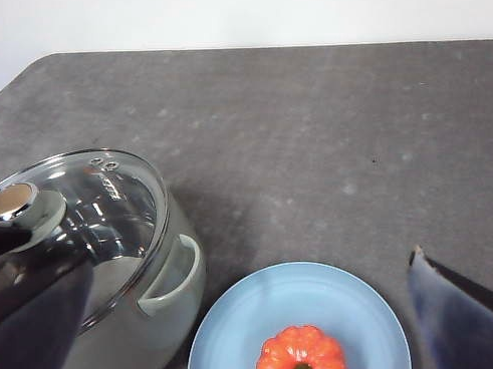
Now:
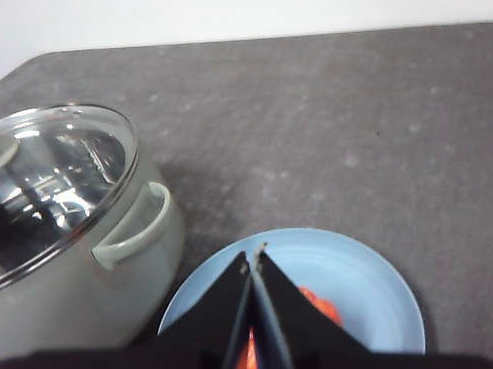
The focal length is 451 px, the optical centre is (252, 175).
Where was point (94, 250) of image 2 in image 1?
[140, 301]
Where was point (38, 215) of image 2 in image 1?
[73, 244]
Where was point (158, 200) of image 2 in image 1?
[188, 249]
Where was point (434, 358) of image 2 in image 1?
on the gripper
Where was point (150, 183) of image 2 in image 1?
[180, 235]
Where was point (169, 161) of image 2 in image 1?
[183, 184]
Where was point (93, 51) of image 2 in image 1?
[98, 54]
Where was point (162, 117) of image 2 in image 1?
[173, 135]
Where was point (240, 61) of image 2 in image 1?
[243, 74]
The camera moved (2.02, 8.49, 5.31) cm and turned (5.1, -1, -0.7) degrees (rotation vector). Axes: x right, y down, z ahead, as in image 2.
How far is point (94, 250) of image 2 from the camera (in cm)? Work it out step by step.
Same point in image 1: (140, 301)
Lens distortion: small
Corrected for the turn = (140, 301) rotated by (-5.1, 1, 0.7) degrees = (143, 343)
Shift in y = 343 - 250 = 93 px
Pixels from centre = 343 - 175 = 168 px
Depth = (focal length * move down - pixels from centre * move ahead) / shift = (451 * 8.49 - 168 * 5.31) / 93 = (3828.99 - 892.08) / 93 = 2936.91 / 93 = 31.6 cm
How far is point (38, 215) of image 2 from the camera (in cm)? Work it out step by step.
Same point in image 1: (73, 244)
Lens distortion: small
Corrected for the turn = (73, 244) rotated by (-5.1, 1, 0.7) degrees = (78, 283)
Shift in y = 283 - 215 = 68 px
Pixels from centre = 283 - 175 = 108 px
Depth = (focal length * move down - pixels from centre * move ahead) / shift = (451 * 8.49 - 108 * 5.31) / 68 = (3828.99 - 573.48) / 68 = 3255.51 / 68 = 47.9 cm
